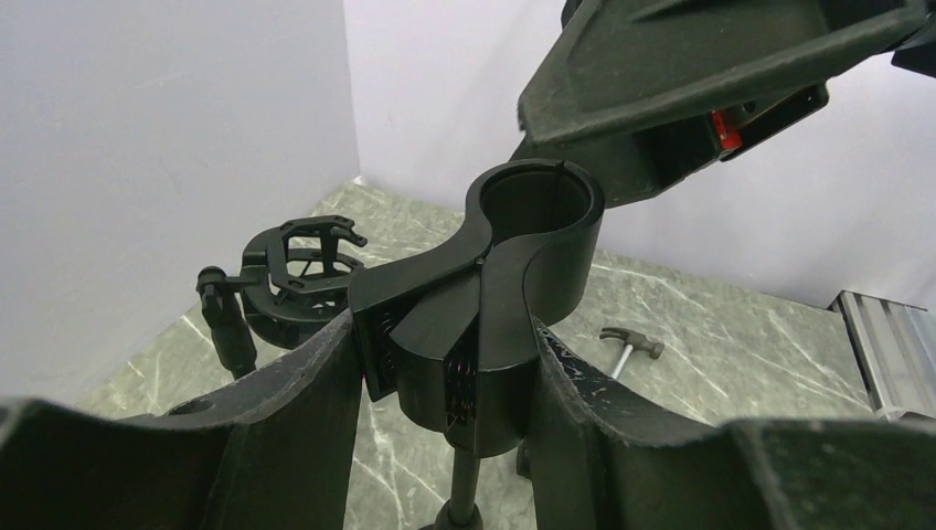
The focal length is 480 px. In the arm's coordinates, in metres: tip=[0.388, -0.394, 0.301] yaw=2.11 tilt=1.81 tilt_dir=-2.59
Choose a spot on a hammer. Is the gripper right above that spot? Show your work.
Hammer: at (635, 339)
Spot straight below the gripper: (447, 324)
Offset right in the picture ≈ 0.190 m
Offset up in the picture ≈ 0.251 m (measured parallel to the ground, though from here the point appears below the landing spot)
Picture right, in the arm's axes = (cos(yaw), sin(yaw)) = (cos(2.11), sin(2.11)) = (-0.513, 0.858)
Picture up, in the arm's axes = (-sin(yaw), cos(yaw)) = (-0.858, -0.513)
Move = offset right × picture right + offset up × picture up = 0.190 × (-0.513, 0.858) + 0.251 × (-0.858, -0.513) = (-0.313, 0.034) m
New position = tip + move = (0.388, -0.394) + (-0.313, 0.034) = (0.075, -0.360) m
Length of the move = √((-0.313)² + 0.034²) = 0.315 m
Lined up (within 0.02 m)? 0.315 ≥ 0.02, so no
